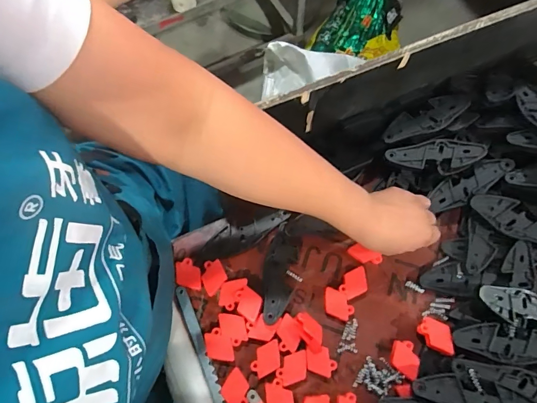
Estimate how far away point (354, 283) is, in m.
0.466
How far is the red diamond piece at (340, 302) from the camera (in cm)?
46.1
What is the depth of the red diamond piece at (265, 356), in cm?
43.9
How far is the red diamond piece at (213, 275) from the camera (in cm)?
47.1
